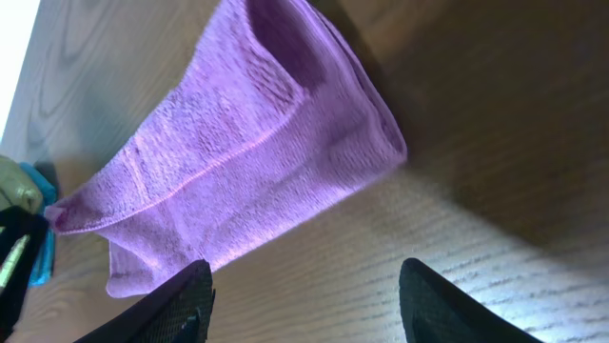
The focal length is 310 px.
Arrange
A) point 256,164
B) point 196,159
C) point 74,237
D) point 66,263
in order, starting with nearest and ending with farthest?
point 256,164, point 196,159, point 74,237, point 66,263

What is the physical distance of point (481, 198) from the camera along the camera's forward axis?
0.113m

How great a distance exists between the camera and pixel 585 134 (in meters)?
0.095

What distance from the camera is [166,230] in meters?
0.232

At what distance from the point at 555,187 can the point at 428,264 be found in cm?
5.2

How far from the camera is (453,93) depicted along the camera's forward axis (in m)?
0.116

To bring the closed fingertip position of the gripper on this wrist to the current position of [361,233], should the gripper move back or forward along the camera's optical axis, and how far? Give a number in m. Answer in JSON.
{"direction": "forward", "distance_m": 0.049}

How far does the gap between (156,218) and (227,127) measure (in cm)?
11.3

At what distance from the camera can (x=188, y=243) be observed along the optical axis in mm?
221

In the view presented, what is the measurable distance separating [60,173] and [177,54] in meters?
0.292

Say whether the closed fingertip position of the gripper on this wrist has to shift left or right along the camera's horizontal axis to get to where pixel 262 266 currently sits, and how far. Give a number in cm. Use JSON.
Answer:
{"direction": "left", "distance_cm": 2.4}

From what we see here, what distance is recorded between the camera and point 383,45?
13.0 cm

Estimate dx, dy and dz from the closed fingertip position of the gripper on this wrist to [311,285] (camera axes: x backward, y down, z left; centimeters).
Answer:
(-6.9, 2.6, -0.5)

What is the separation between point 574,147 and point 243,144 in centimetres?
13.8

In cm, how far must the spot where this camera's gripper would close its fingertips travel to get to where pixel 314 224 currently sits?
6.6

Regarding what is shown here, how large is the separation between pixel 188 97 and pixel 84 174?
0.246 m

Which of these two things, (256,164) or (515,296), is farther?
(256,164)

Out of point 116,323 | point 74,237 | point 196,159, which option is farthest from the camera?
point 74,237

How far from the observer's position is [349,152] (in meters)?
0.136

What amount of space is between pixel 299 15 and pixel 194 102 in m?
0.078

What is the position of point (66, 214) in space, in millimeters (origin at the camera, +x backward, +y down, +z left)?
(-265, 39, 204)

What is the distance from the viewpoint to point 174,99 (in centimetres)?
18.6

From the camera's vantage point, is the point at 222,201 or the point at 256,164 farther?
the point at 222,201

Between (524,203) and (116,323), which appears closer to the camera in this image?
(116,323)

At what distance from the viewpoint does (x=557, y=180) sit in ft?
0.327

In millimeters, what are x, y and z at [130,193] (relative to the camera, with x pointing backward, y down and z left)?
(-235, 18, 131)

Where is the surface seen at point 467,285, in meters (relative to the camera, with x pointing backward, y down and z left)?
(-0.119, 0.045, -0.064)
